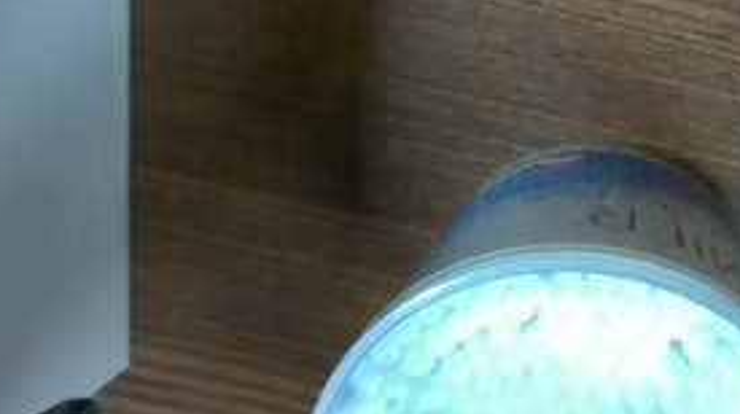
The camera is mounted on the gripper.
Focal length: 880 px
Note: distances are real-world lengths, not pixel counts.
Euclidean pixel (x=464, y=151)–pixel (x=227, y=103)	2.2 in
pixel (x=146, y=334) vs pixel (x=464, y=151) nearer	pixel (x=464, y=151)
pixel (x=9, y=224) range from camera	7.3 in
measured distance pixel (x=146, y=334) to pixel (x=722, y=12)	6.3 in
camera-to-pixel (x=227, y=103) distance	8.3 in
